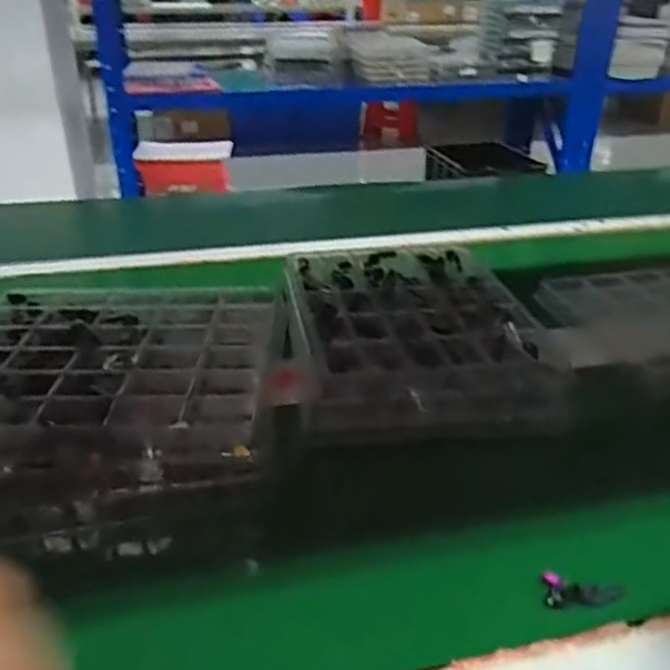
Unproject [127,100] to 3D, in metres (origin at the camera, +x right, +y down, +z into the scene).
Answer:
(-0.794, -0.895, 2.528)

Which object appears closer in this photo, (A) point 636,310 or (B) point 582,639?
(B) point 582,639

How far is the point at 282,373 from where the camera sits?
622 millimetres

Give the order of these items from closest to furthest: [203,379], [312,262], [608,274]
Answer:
[203,379] < [312,262] < [608,274]

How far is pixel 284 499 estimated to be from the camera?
604 mm

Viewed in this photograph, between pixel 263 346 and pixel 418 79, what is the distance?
2356 millimetres

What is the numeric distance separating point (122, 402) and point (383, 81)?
7.793 ft

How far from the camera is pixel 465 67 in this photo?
268.0 centimetres

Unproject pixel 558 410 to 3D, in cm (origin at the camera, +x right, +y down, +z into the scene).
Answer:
(20.1, 6.8, 59.7)

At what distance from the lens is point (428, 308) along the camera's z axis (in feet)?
2.310

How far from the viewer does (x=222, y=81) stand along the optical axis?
2.752 metres

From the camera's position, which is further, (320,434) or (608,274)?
(608,274)

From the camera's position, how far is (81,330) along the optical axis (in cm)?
61.3

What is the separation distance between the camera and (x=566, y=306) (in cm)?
82.5

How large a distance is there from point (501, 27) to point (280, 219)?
1662mm

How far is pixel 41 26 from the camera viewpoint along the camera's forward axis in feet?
7.266

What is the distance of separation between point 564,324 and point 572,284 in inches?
2.58

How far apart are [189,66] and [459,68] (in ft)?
3.606

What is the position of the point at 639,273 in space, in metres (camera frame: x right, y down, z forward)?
(0.403, -0.081, 0.877)

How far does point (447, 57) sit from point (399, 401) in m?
2.443

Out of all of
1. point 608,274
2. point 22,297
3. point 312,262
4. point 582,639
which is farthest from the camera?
point 608,274

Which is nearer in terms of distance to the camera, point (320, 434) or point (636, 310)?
point (320, 434)

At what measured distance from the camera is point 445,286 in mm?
748
